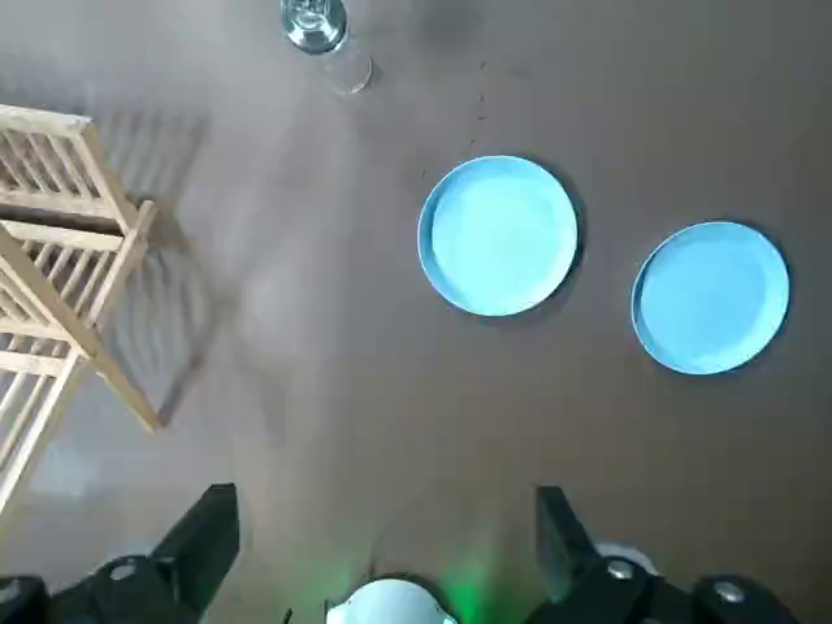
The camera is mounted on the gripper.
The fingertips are 47.0 cm off the table.
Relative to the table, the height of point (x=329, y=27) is 16.6 cm.
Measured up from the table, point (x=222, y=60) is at 0.0 cm.
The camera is 61.1 cm above the table.
